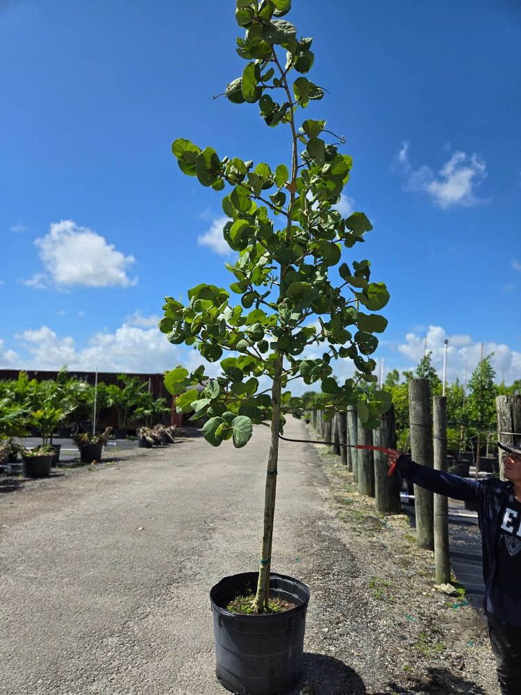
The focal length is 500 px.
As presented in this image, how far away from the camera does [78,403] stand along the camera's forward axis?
21328 mm

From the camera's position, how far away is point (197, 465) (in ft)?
47.4

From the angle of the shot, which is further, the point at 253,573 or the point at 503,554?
the point at 253,573

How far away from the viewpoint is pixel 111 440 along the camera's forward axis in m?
23.4

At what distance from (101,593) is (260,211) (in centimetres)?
387

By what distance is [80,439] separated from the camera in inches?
575

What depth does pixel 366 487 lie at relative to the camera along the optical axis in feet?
33.0

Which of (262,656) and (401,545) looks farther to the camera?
(401,545)

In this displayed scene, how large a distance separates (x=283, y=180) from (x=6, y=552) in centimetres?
547

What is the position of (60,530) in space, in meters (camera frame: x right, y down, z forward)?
(-2.79, 2.56, 6.91)

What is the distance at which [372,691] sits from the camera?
3.23m

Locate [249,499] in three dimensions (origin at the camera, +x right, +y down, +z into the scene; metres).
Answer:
(-0.22, 2.88, 9.39)

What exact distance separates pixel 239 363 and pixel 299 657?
1986 mm

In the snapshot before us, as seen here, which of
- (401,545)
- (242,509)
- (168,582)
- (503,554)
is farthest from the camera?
(242,509)

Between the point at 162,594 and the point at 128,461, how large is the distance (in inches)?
422

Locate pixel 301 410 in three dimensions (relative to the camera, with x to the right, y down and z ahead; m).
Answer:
(0.29, 0.46, 3.59)

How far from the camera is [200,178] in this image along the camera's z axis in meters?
2.88

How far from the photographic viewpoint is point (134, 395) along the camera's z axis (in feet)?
82.8

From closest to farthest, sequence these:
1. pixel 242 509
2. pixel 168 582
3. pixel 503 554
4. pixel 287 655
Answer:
1. pixel 503 554
2. pixel 287 655
3. pixel 168 582
4. pixel 242 509

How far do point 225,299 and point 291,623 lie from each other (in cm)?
207

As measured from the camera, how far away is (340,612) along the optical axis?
174 inches

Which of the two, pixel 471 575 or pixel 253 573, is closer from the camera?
pixel 253 573

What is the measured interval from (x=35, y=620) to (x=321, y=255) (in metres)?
3.79
